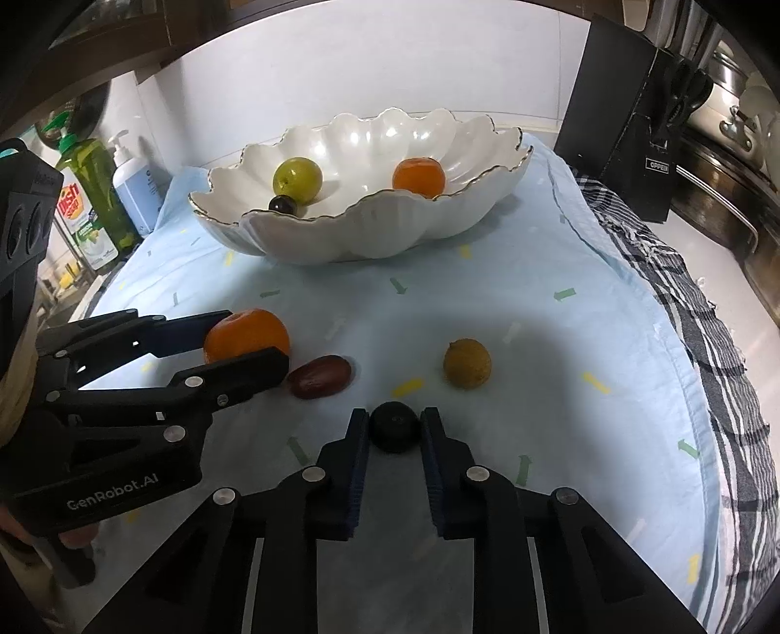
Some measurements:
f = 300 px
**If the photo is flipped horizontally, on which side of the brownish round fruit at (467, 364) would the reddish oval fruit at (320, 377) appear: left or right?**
right

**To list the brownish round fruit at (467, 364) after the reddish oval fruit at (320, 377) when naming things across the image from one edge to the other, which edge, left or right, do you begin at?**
left

